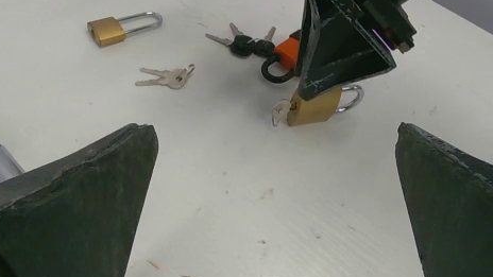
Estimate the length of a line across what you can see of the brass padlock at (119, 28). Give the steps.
Actual size ≈ 7.3 cm
Endpoints: (92, 35), (162, 18)
Size in the image = sqrt((162 - 92)^2 + (35 - 18)^2) = 72 px
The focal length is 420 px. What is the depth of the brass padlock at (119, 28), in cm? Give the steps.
Depth = focal length * actual size / size in the image = 420 * 7.3 / 72 = 42.6 cm
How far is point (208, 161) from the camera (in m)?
0.34
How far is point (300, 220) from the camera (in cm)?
32.3
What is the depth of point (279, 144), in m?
0.37
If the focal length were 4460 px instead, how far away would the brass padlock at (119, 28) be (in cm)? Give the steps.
Depth = focal length * actual size / size in the image = 4460 * 7.3 / 72 = 452.2 cm
